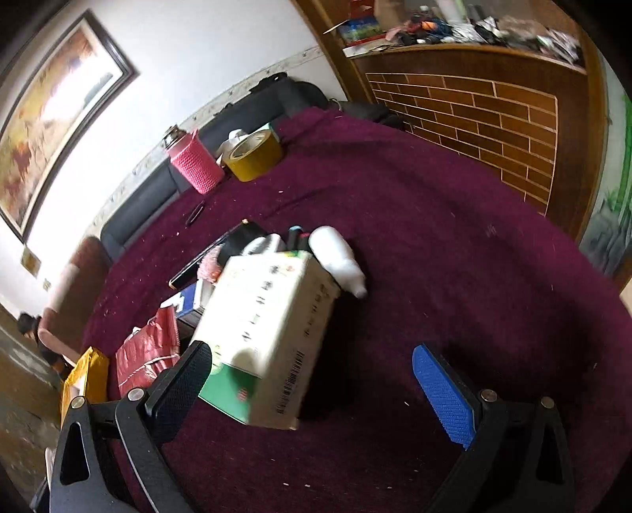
The white bottle @ (340, 257) lies at a distance from the wooden cabinet @ (474, 118) of about 0.796m.
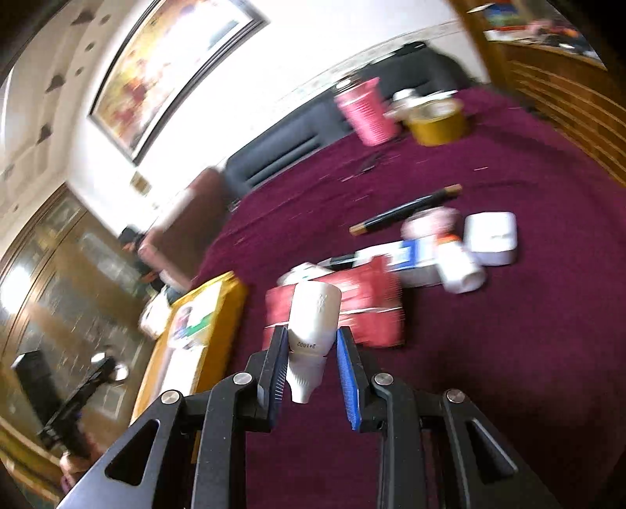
The spot at (198, 294) lies at a distance from the white tube @ (313, 325) of about 0.407m.
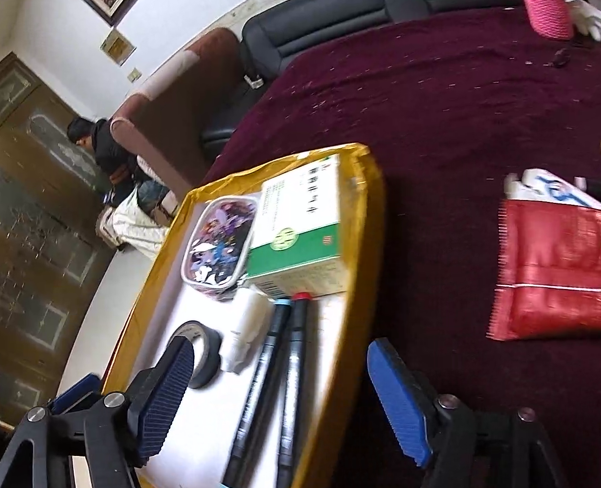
The markers @ (291, 393) lies at a distance from the spot at (94, 290) of about 3.197m.
